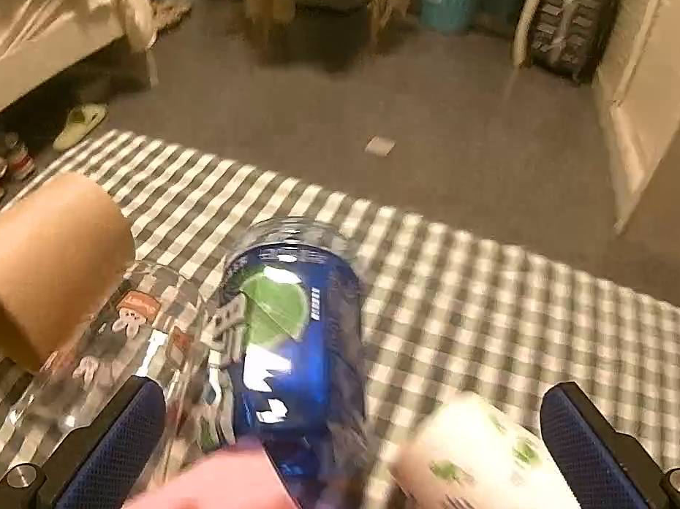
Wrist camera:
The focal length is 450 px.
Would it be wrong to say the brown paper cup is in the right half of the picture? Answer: yes
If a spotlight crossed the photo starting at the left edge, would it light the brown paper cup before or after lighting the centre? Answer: before
